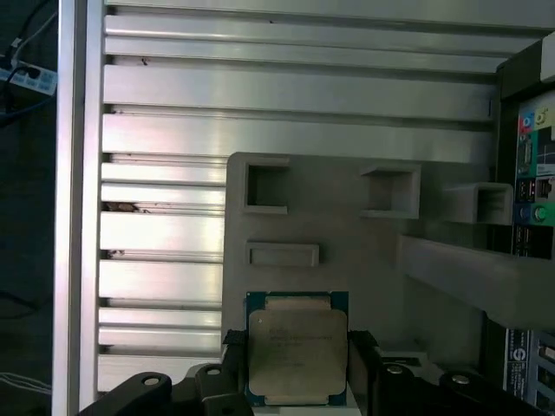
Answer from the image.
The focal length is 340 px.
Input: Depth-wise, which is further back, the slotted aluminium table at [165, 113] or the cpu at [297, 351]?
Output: slotted aluminium table
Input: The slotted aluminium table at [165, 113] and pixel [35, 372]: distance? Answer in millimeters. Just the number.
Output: 1226
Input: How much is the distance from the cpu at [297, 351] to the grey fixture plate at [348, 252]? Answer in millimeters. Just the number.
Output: 146
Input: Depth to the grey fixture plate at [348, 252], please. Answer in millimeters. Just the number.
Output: 279
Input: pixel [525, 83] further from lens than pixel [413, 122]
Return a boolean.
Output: false
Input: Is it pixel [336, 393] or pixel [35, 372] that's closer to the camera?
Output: pixel [336, 393]
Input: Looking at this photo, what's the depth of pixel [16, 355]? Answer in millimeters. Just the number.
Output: 1090
